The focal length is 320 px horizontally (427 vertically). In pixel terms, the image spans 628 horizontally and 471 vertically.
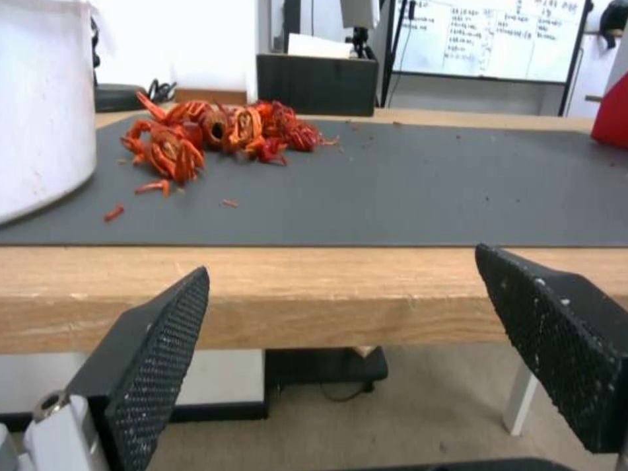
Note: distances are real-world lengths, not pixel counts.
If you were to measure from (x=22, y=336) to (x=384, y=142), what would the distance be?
0.379 meters

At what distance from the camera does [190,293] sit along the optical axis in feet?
0.332

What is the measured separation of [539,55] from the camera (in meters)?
2.601

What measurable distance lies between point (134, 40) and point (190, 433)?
82.9cm

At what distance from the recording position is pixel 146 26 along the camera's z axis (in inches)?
26.58

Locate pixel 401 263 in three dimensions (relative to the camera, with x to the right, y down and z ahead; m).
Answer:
(0.047, 0.011, 0.172)

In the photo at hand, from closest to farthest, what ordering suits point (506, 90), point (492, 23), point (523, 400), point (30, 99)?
1. point (30, 99)
2. point (523, 400)
3. point (492, 23)
4. point (506, 90)

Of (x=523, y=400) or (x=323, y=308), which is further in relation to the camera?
(x=523, y=400)

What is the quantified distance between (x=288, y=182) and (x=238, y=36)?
0.513 meters

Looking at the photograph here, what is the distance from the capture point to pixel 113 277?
0.151 m

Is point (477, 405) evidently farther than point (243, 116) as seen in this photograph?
Yes

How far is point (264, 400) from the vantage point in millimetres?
1035

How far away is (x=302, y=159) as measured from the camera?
0.329 metres

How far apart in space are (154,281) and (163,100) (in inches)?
23.10

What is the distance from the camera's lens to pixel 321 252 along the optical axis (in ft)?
0.581

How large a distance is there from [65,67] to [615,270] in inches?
12.79

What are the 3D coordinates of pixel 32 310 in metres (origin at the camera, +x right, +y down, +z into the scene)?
(-0.122, 0.024, 0.137)

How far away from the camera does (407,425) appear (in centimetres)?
104.8

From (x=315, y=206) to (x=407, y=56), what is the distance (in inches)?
100.94

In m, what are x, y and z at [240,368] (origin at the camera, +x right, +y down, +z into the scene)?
(-0.225, 0.307, 0.987)

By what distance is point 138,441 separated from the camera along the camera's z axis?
2.85 inches

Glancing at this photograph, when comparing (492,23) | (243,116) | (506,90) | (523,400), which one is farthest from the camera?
(506,90)

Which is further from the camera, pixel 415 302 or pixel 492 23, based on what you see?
pixel 492 23
